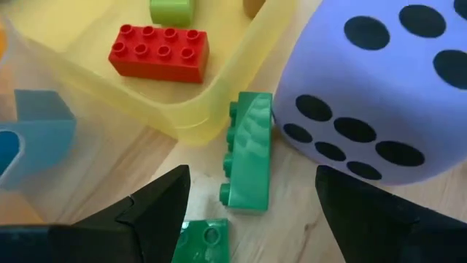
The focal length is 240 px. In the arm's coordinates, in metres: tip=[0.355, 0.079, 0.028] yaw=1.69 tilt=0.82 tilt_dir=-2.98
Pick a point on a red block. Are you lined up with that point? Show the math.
Red block: at (159, 52)
Spot straight below the gripper: (256, 179)
Gap right in the picture ≈ -0.062 m
Gap up in the picture ≈ 0.088 m
Picture right, in the arm's axes = (cos(yaw), sin(yaw)) = (cos(1.69), sin(1.69)) = (-0.119, 0.993)
Picture up, in the arm's axes = (-sin(yaw), cos(yaw)) = (-0.993, -0.119)
Move = gap right * picture right + gap up * picture up = -0.062 * (-0.119, 0.993) + 0.088 * (-0.993, -0.119) = (-0.080, -0.072) m
New position = tip + move = (0.355, 0.079) + (-0.080, -0.072) = (0.275, 0.007) m
Length of the move = sqrt((-0.080)^2 + (-0.072)^2) = 0.108 m
Lined up (within 0.02 m)? 0.108 >= 0.02, so no
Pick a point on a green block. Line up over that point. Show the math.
Green block: at (248, 157)
Spot straight below the gripper: (256, 179)
Gap right in the picture ≈ -0.004 m
Gap up in the picture ≈ 0.011 m
Picture right, in the arm's axes = (cos(yaw), sin(yaw)) = (cos(1.69), sin(1.69)) = (-0.119, 0.993)
Picture up, in the arm's axes = (-sin(yaw), cos(yaw)) = (-0.993, -0.119)
Move = gap right * picture right + gap up * picture up = -0.004 * (-0.119, 0.993) + 0.011 * (-0.993, -0.119) = (-0.010, -0.005) m
New position = tip + move = (0.355, 0.079) + (-0.010, -0.005) = (0.345, 0.074) m
Length of the move = sqrt((-0.010)^2 + (-0.005)^2) = 0.011 m
Already lined up (within 0.02 m)? 0.011 < 0.02, so yes
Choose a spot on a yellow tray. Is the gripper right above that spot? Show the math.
Yellow tray: at (182, 117)
Spot straight below the gripper: (256, 179)
Gap right in the picture ≈ -0.032 m
Gap up in the picture ≈ 0.021 m
Picture right, in the arm's axes = (cos(yaw), sin(yaw)) = (cos(1.69), sin(1.69)) = (-0.119, 0.993)
Picture up, in the arm's axes = (-sin(yaw), cos(yaw)) = (-0.993, -0.119)
Move = gap right * picture right + gap up * picture up = -0.032 * (-0.119, 0.993) + 0.021 * (-0.993, -0.119) = (-0.017, -0.034) m
New position = tip + move = (0.355, 0.079) + (-0.017, -0.034) = (0.338, 0.045) m
Length of the move = sqrt((-0.017)^2 + (-0.034)^2) = 0.038 m
Lined up (within 0.02 m)? 0.038 >= 0.02, so no
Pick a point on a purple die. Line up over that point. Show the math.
Purple die: at (379, 88)
Spot straight below the gripper: (256, 179)
Gap right in the picture ≈ 0.040 m
Gap up in the picture ≈ 0.017 m
Picture right, in the arm's axes = (cos(yaw), sin(yaw)) = (cos(1.69), sin(1.69)) = (-0.119, 0.993)
Picture up, in the arm's axes = (-sin(yaw), cos(yaw)) = (-0.993, -0.119)
Move = gap right * picture right + gap up * picture up = 0.040 * (-0.119, 0.993) + 0.017 * (-0.993, -0.119) = (-0.022, 0.038) m
New position = tip + move = (0.355, 0.079) + (-0.022, 0.038) = (0.333, 0.117) m
Length of the move = sqrt((-0.022)^2 + 0.038^2) = 0.044 m
Already lined up (within 0.02 m)? 0.044 >= 0.02, so no
